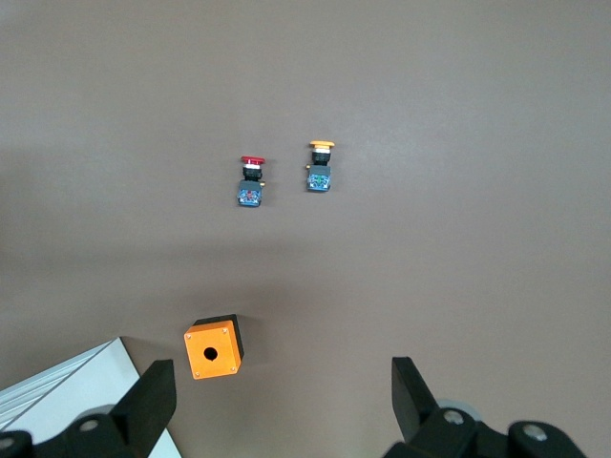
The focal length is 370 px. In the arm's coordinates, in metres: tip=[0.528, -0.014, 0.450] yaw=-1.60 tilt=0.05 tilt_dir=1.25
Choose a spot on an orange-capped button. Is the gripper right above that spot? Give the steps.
Orange-capped button: pixel (322, 167)
Spot straight below the gripper: (311, 238)
Gap right in the picture ≈ 0.020 m
Gap up in the picture ≈ 0.115 m
Picture right, in the arm's axes = (cos(yaw), sin(yaw)) = (cos(-1.60), sin(-1.60)) = (-0.029, -1.000)
Picture up, in the arm's axes = (-sin(yaw), cos(yaw)) = (1.000, -0.029)
Move = gap right * picture right + gap up * picture up = 0.020 * (-0.029, -1.000) + 0.115 * (1.000, -0.029) = (0.114, -0.023) m
New position = tip + move = (0.528, -0.014) + (0.114, -0.023) = (0.642, -0.037) m
Length of the move = sqrt(0.114^2 + (-0.023)^2) = 0.116 m
Lined up (within 0.02 m)? 0.116 >= 0.02, so no
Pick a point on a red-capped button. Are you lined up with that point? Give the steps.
Red-capped button: pixel (252, 182)
Spot straight below the gripper: (311, 238)
Gap right in the picture ≈ -0.090 m
Gap up in the picture ≈ 0.093 m
Picture right, in the arm's axes = (cos(yaw), sin(yaw)) = (cos(-1.60), sin(-1.60)) = (-0.029, -1.000)
Picture up, in the arm's axes = (-sin(yaw), cos(yaw)) = (1.000, -0.029)
Move = gap right * picture right + gap up * picture up = -0.090 * (-0.029, -1.000) + 0.093 * (1.000, -0.029) = (0.096, 0.087) m
New position = tip + move = (0.528, -0.014) + (0.096, 0.087) = (0.624, 0.073) m
Length of the move = sqrt(0.096^2 + 0.087^2) = 0.130 m
Lined up (within 0.02 m)? 0.130 >= 0.02, so no
